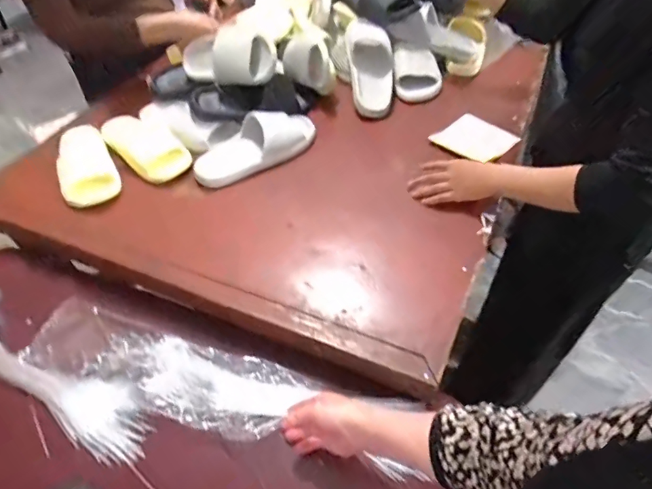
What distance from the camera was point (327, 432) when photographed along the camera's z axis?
1.951 ft

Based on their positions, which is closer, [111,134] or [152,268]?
[152,268]

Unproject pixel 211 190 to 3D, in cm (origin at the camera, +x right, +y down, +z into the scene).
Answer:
(-22.8, -10.8, 92.5)

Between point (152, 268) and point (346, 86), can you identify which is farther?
point (346, 86)

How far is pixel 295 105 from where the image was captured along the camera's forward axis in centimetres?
105.5

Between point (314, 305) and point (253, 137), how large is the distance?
1.373 feet

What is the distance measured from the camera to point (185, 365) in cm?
74.5

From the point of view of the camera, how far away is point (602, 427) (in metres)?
0.269

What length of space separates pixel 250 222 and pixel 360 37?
20.75 inches

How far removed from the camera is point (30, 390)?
75.0 centimetres

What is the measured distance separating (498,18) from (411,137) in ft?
1.339

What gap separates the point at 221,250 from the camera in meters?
0.821

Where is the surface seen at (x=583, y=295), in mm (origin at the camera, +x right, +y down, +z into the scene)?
(465, 93, 805)

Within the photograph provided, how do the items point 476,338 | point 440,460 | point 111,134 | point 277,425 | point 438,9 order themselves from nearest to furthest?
point 440,460 < point 277,425 < point 476,338 < point 111,134 < point 438,9

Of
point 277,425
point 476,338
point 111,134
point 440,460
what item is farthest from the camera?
point 111,134

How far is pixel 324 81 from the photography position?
104.6cm

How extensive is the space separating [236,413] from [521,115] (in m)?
0.815

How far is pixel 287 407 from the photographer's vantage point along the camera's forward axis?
0.698 metres

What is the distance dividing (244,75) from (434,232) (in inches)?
19.88

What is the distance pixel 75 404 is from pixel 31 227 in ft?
1.167

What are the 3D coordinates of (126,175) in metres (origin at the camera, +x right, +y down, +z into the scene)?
(-0.409, -0.142, 0.960)

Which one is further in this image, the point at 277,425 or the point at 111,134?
the point at 111,134

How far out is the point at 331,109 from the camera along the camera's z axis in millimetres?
1064
